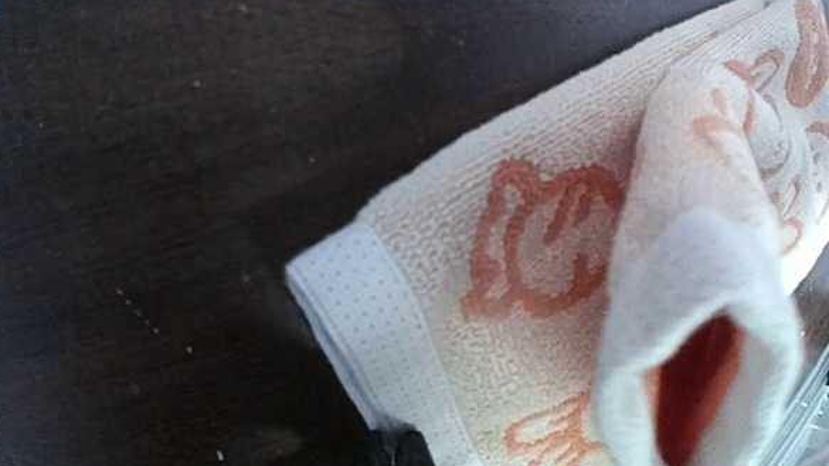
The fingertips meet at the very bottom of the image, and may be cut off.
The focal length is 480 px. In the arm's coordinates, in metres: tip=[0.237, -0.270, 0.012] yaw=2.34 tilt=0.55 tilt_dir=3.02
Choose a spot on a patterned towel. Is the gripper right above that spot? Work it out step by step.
Patterned towel: at (512, 262)
Where the gripper would land: (381, 439)
Gap right in the image ~ 0.026 m
Gap up in the image ~ 0.041 m
Image right, in the arm's axes = (cos(yaw), sin(yaw)) = (cos(2.34), sin(2.34)) = (-0.696, 0.718)
Image up, in the arm's axes = (-sin(yaw), cos(yaw)) = (-0.718, -0.696)
Move = gap right * image right + gap up * image up = 0.026 * (-0.696, 0.718) + 0.041 * (-0.718, -0.696) = (-0.048, -0.010) m
New position = tip + move = (0.237, -0.270) + (-0.048, -0.010) = (0.189, -0.280) m
Length of the move = sqrt((-0.048)**2 + (-0.010)**2) = 0.049 m
Lined up (within 0.02 m)? 0.049 >= 0.02, so no
